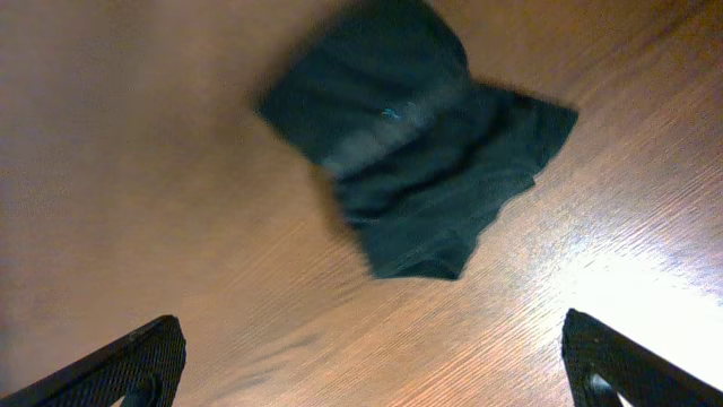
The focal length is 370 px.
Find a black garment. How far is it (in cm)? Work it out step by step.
Position in the image: (433, 143)
Edges: (306, 56), (497, 211)
Size in pixels = sqrt((497 - 306)^2 + (211 - 56)^2) = 246 px
Real size: about 15.6 cm
Depth = focal length * real size / size in pixels = 370 * 15.6 / 246 = 23.5 cm
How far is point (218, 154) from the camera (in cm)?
24.9
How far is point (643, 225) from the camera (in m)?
0.222
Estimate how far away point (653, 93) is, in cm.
21.3
